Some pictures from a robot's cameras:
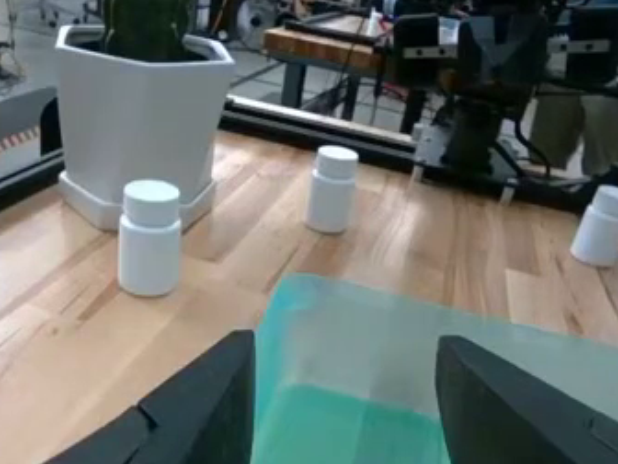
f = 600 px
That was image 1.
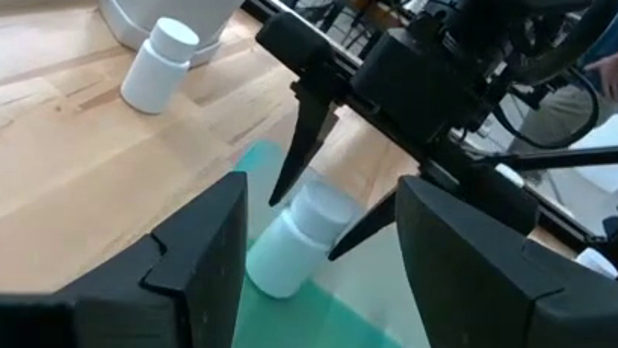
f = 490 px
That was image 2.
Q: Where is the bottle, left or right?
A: left
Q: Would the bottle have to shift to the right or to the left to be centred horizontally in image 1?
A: right
